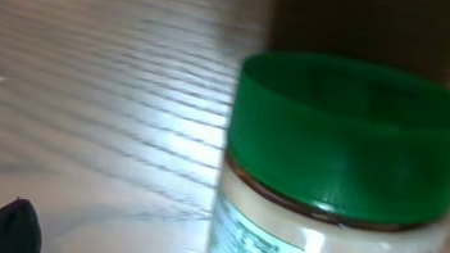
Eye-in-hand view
Input: Pulling the green lid seen at (351, 134) to centre it in the picture: is the leading edge its right or left side?
Output: Left
Input: If I add a logo on one half, which half keeps it off the green lid seen at (351, 134), right or left?
Output: Left
